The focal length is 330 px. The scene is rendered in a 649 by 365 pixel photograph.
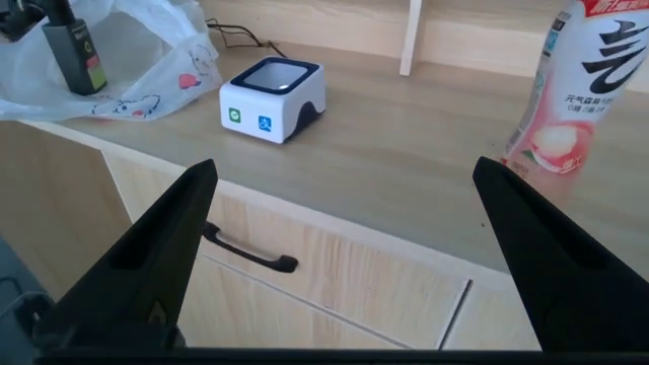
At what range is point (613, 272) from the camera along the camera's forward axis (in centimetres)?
7.3

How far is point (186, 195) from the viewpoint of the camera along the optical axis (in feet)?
0.315

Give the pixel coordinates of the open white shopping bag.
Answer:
(152, 61)

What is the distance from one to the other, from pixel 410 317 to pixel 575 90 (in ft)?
0.832

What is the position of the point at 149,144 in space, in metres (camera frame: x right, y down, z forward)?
(-0.209, -0.047, 0.395)

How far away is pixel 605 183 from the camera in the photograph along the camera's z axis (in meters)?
0.354

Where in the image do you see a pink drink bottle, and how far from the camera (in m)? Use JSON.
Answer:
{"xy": [573, 91], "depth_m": 0.251}

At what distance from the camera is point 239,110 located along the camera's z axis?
0.394 m

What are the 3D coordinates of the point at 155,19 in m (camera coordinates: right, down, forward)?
(-0.276, -0.270, 0.538)

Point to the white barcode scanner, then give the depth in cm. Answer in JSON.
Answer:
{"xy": [271, 98], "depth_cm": 37.1}

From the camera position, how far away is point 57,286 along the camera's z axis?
1.192 meters

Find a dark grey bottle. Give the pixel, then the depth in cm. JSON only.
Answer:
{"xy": [74, 46], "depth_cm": 46.0}

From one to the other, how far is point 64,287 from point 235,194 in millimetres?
1281

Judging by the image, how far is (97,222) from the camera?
1244 millimetres

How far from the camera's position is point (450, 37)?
59.5 cm

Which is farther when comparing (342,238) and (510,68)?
(510,68)

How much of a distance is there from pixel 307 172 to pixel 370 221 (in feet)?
0.311

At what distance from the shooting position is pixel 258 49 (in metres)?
0.717

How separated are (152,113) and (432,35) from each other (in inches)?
19.44

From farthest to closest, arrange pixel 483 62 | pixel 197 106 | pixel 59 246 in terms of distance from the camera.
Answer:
pixel 59 246 > pixel 483 62 > pixel 197 106

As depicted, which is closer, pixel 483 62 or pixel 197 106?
pixel 197 106
